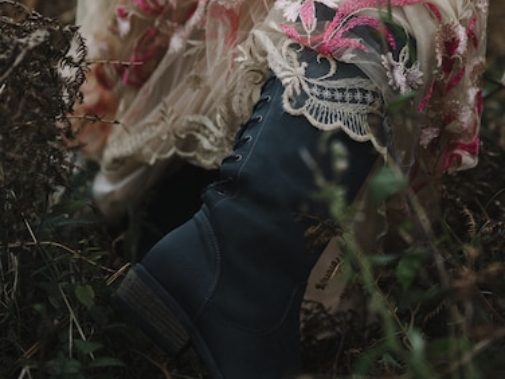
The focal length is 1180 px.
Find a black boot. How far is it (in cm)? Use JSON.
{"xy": [245, 260], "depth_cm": 111.4}
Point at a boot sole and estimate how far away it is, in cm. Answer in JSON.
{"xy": [171, 329], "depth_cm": 112.9}
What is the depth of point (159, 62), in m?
1.46
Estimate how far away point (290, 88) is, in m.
1.14
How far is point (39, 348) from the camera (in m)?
1.15
